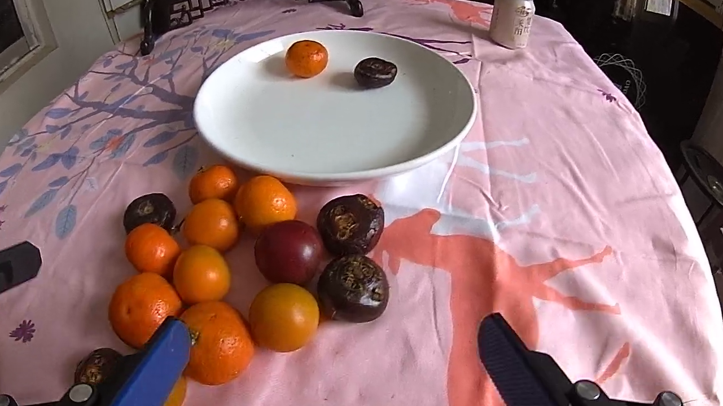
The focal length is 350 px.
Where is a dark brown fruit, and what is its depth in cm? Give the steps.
Pixel: (351, 287)
Edge pixels: (317, 288), (388, 288)
Size in pixels = 388 − 317 = 71 px
True size ≈ 3.8 cm
Distance from the camera = focal length × true size / size in pixels = 350 × 3.8 / 71 = 18.7 cm
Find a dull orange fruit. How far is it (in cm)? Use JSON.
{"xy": [223, 348], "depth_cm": 15.0}
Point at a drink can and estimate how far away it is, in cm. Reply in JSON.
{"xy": [515, 7], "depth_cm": 38.0}
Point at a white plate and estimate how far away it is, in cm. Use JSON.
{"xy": [320, 129], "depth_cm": 29.0}
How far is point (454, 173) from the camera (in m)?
0.258
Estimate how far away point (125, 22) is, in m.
1.161
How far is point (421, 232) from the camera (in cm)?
22.5
